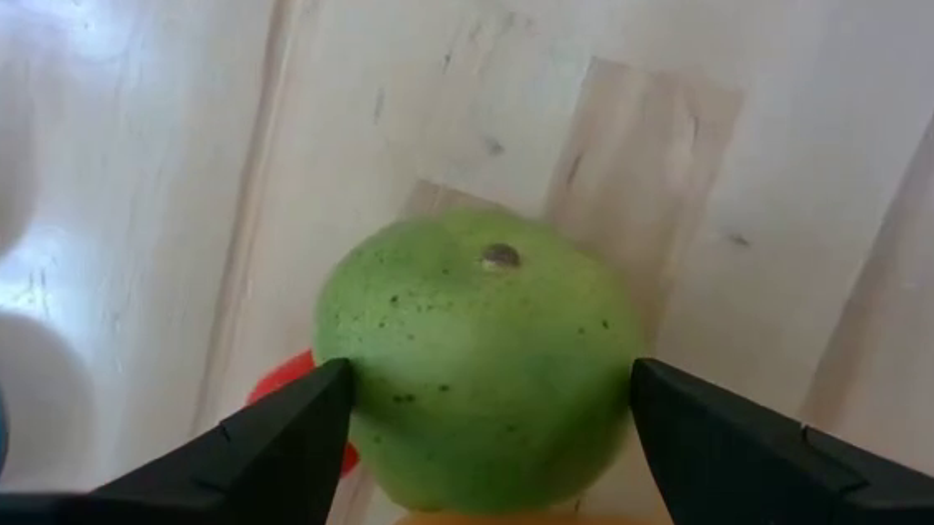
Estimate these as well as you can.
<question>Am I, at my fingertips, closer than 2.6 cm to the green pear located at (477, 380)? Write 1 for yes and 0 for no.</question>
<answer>1</answer>
